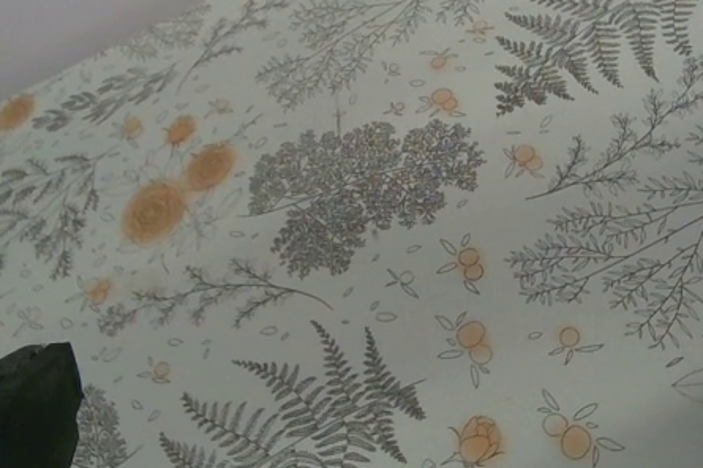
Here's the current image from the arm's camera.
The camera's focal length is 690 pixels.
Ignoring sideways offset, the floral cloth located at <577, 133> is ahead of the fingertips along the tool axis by 9.6 inches.
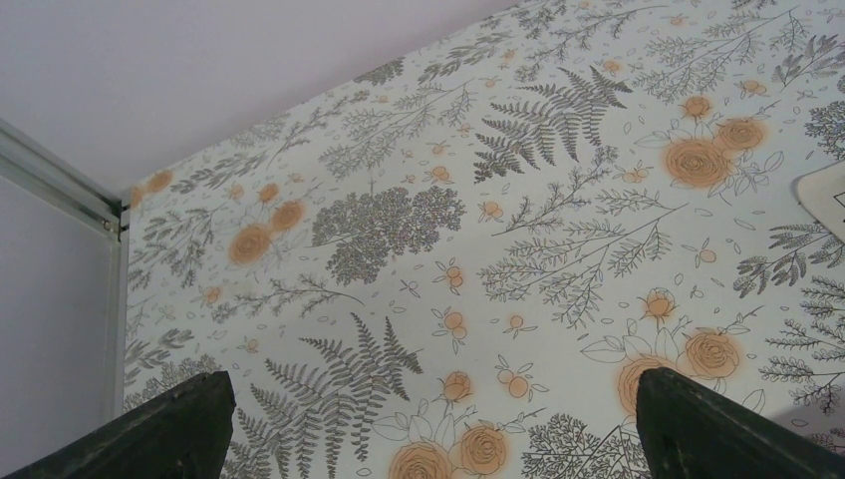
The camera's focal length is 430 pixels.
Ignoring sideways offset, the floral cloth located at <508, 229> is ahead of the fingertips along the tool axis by 8.9 inches.
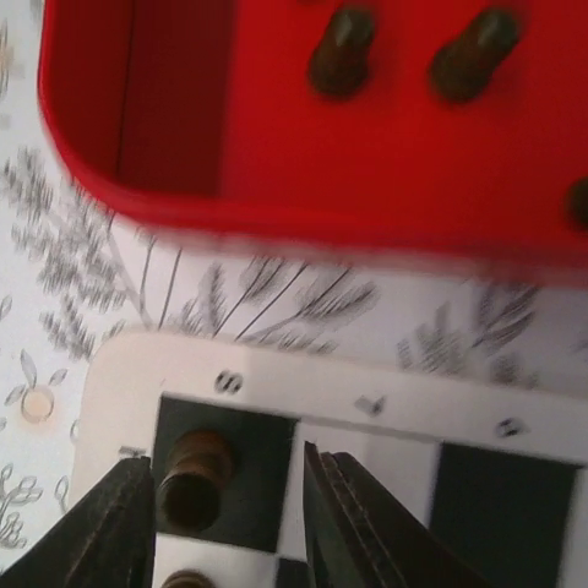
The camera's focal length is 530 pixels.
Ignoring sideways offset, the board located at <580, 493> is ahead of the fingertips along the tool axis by 1.3 inches.
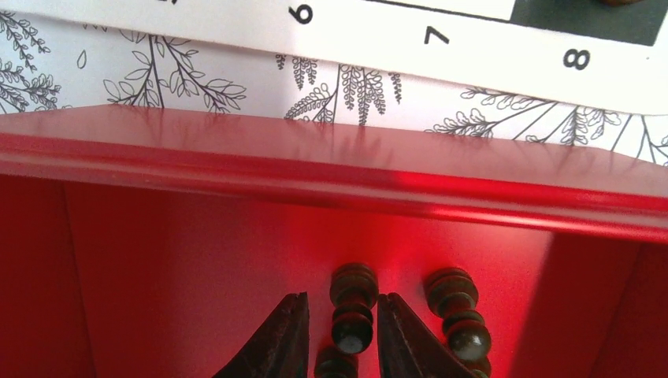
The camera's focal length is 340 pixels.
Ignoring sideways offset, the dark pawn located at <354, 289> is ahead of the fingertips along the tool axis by 0.4 inches.
